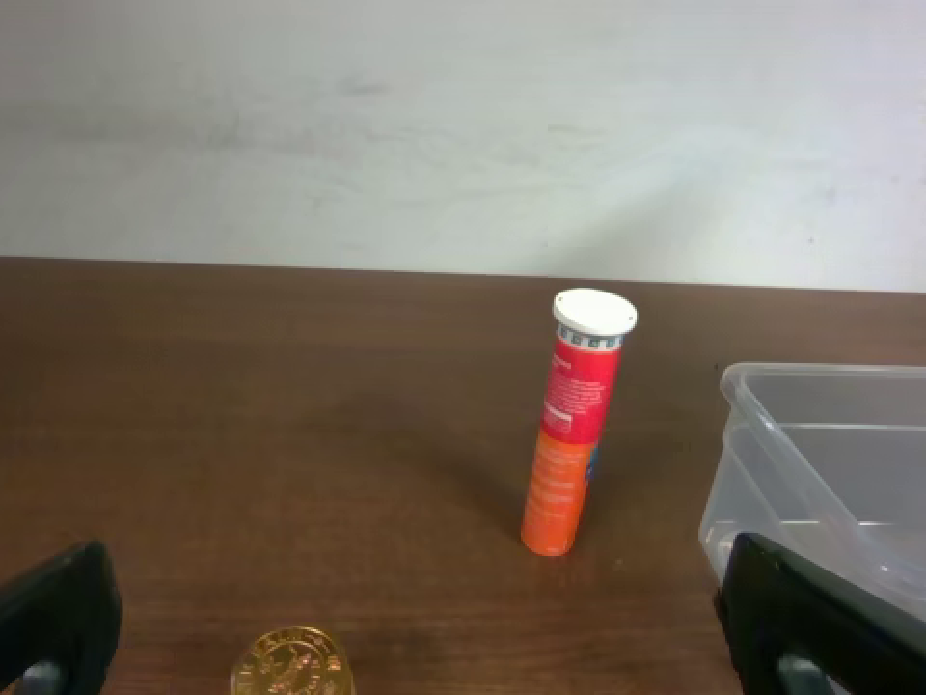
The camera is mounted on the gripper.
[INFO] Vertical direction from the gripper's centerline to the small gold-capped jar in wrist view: down
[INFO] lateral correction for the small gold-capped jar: left
